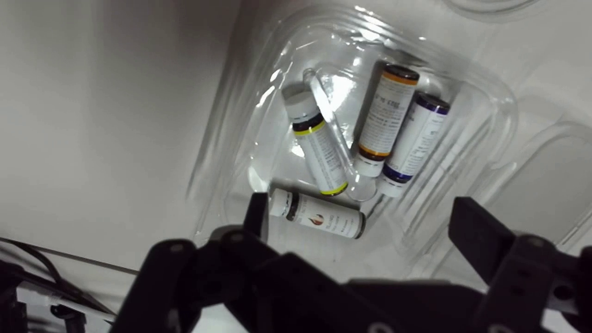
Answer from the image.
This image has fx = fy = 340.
### Of the surface at <77, 43> and the surface at <461, 167>, which one is farther from the camera?
Probably the surface at <461, 167>.

### Check which of the surface at <512, 253> and the surface at <467, 113> is farther from the camera.
The farther one is the surface at <467, 113>.

### For the log: distance between the surface at <461, 167> and the surface at <512, 253>?
It comes to 18.7 centimeters.

